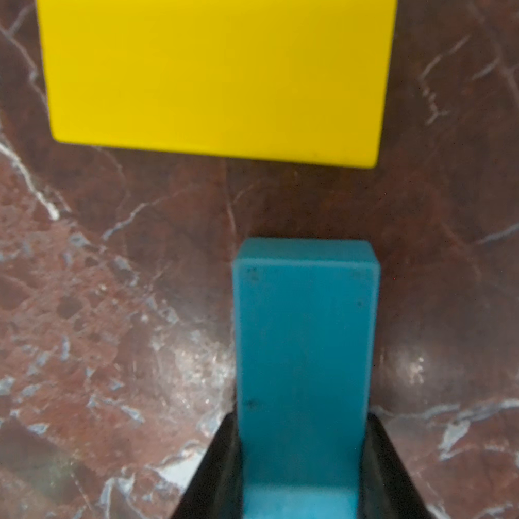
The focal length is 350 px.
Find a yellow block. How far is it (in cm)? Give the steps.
Position in the image: (207, 53)
Edges: (41, 39), (387, 68)
Size in pixels = √((387 - 41)² + (68 - 39)²) = 347 px
Actual size ≈ 6.0 cm
Depth = focal length · actual size / size in pixels = 350 · 6.0 / 347 = 6.1 cm
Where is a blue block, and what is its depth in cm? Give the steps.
Position in the image: (303, 283)
Edges: (237, 387), (368, 387)
Size in pixels = 368 - 237 = 131 px
Actual size ≈ 2.8 cm
Depth = focal length · actual size / size in pixels = 350 · 2.8 / 131 = 7.5 cm
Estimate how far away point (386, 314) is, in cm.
8.8
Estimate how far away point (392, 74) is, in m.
0.073
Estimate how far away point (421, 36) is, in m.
0.071
